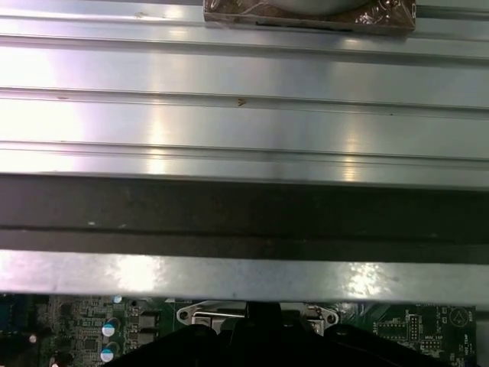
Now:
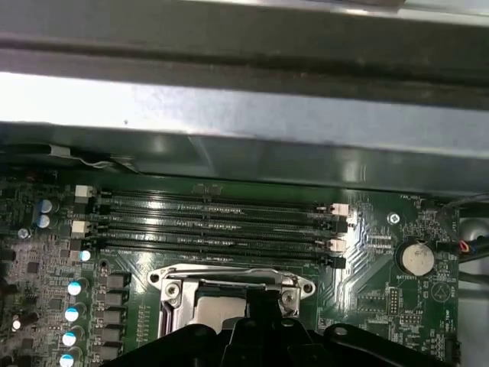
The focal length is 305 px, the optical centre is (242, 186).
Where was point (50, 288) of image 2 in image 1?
[83, 329]
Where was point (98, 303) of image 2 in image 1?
[130, 341]
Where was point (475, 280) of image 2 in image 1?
out of view
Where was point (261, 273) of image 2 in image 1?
[286, 306]
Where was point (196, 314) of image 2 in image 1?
hidden
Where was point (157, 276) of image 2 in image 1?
[185, 313]
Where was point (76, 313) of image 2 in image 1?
[111, 354]
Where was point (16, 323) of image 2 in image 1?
[54, 366]
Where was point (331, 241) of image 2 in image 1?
hidden
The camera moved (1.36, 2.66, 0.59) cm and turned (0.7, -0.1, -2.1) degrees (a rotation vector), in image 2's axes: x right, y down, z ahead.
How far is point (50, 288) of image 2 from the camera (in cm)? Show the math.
In image 1: (83, 329)
Lens distortion: small
Without the rotation = (83, 329) rotated by (-0.7, 0.1, 2.1) degrees = (78, 327)
Disparity in y = 327 − 288 = 39 px
Pixels from centre = 327 − 186 = 141 px
Depth = (focal length × move down − pixels from centre × move ahead) / disparity = (305 × 2.66 − 141 × 0.59) / 39 = (811.3 − 83.19) / 39 = 728.11 / 39 = 18.7 cm
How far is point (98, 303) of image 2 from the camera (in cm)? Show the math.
In image 1: (130, 341)
Lens distortion: small
Without the rotation = (130, 341) rotated by (-0.7, 0.1, 2.1) degrees = (124, 341)
Disparity in y = 341 − 303 = 38 px
Pixels from centre = 341 − 186 = 155 px
Depth = (focal length × move down − pixels from centre × move ahead) / disparity = (305 × 2.66 − 155 × 0.59) / 38 = (811.3 − 91.45) / 38 = 719.85 / 38 = 18.9 cm
